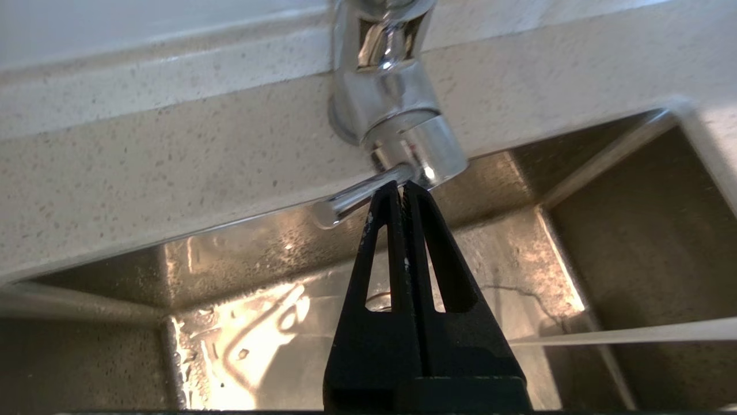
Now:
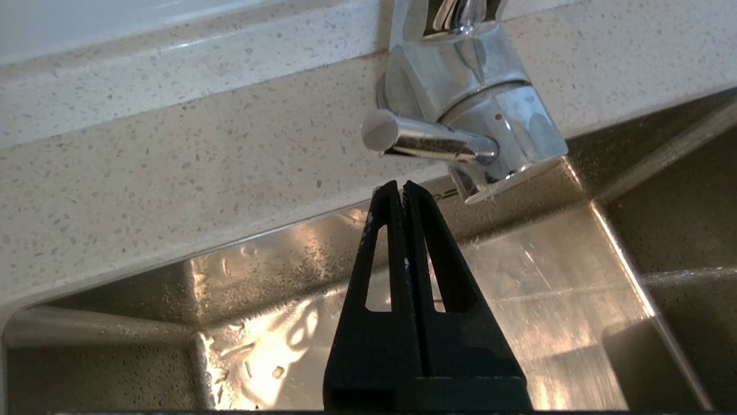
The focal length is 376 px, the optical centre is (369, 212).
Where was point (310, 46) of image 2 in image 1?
[271, 64]
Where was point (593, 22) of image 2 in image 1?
[523, 52]
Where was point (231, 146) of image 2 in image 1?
[200, 148]
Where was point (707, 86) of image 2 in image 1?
[613, 112]
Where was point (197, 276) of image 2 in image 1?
[169, 262]
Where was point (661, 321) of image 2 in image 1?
[591, 315]
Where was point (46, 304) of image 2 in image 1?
[31, 280]
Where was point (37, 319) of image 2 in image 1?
[21, 292]
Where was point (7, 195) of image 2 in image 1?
out of view
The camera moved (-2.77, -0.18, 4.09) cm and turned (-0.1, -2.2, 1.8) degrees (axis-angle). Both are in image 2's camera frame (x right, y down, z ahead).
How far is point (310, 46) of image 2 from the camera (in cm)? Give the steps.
In image 1: (271, 64)
Lens distortion: small
Without the rotation = (271, 64) rotated by (0.1, 2.2, -1.8) degrees = (282, 68)
Parallax in x = 282 - 310 = -28 px
Pixels from centre = 282 - 369 = -87 px
Depth = (focal length * move right - pixels from centre * move ahead) / parallax = (376 * (-2.77) - (-87) * 4.09) / (-28) = (-1041.52 - (-355.83)) / (-28) = -685.69 / (-28) = 24.5 cm
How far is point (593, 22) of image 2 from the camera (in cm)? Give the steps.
In image 1: (523, 52)
Lens distortion: small
Without the rotation = (523, 52) rotated by (0.1, 2.2, -1.8) degrees = (535, 44)
Parallax in x = 535 - 593 = -58 px
Pixels from centre = 535 - 369 = 166 px
Depth = (focal length * move right - pixels from centre * move ahead) / parallax = (376 * (-2.77) - 166 * 4.09) / (-58) = (-1041.52 - 678.94) / (-58) = -1720.46 / (-58) = 29.7 cm
